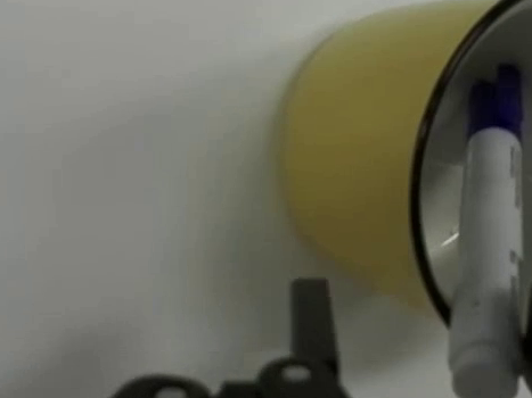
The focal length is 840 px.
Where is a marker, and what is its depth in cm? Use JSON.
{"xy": [485, 362], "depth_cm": 16.5}
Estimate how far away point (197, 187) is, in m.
0.24
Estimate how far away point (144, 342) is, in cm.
24.0
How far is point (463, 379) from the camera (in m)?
0.17
